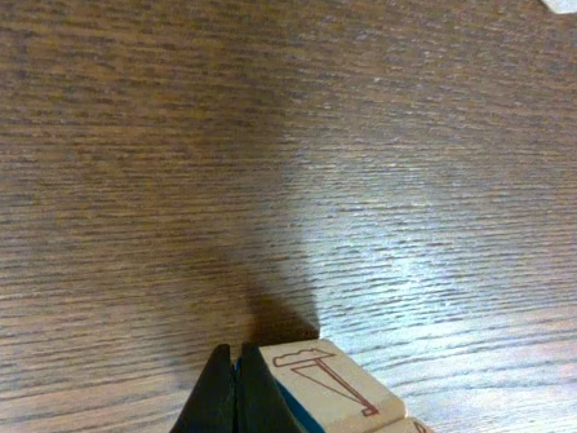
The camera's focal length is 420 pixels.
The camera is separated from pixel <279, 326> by 11.6 cm.
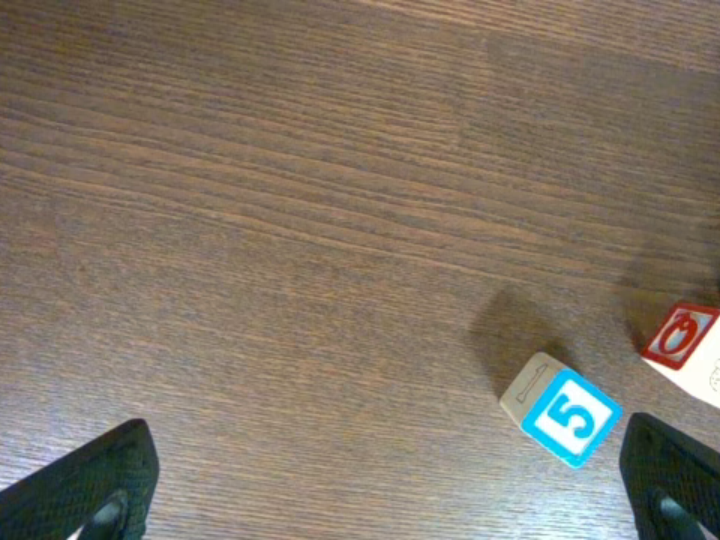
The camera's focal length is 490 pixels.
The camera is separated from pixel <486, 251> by 20.9 cm.
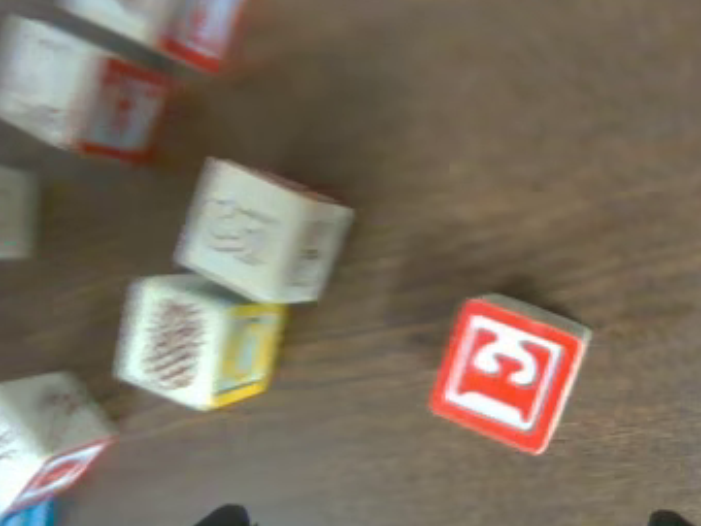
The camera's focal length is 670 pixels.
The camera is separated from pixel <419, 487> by 19.7 cm.
